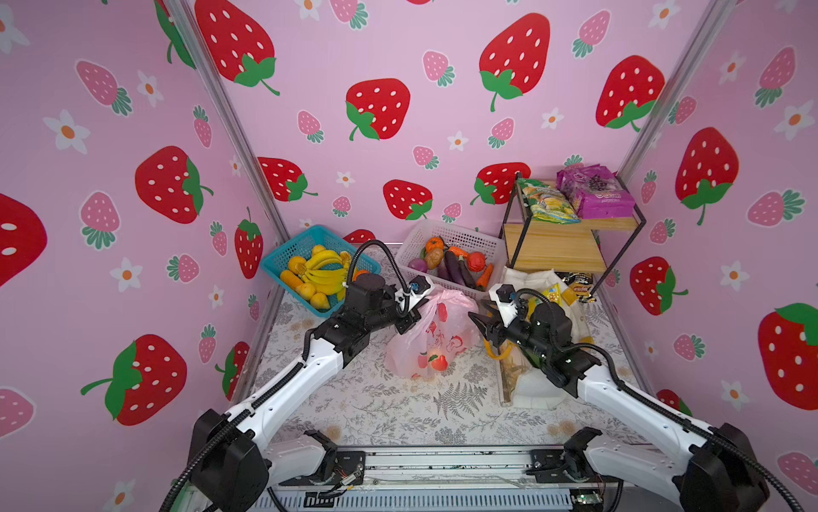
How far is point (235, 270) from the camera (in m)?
0.942
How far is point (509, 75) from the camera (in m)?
0.827
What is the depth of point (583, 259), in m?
0.968
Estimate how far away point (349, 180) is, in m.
1.063
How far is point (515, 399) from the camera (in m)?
0.835
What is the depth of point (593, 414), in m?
0.836
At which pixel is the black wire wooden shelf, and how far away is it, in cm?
(594, 245), 101.4 cm
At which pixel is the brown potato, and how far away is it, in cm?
(434, 256), 111.5 cm
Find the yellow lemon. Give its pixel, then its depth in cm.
(318, 300), 103.1 cm
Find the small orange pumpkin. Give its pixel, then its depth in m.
(434, 242), 1.177 m
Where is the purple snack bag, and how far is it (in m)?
(594, 191), 0.801 m
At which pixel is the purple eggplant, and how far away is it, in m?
(453, 270), 1.113 m
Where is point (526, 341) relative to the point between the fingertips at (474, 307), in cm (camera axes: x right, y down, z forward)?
9.5, 6.1, -10.1
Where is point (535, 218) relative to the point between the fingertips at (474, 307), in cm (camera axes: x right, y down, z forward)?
15.5, -22.4, 0.9
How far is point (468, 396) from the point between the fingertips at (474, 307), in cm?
27.5
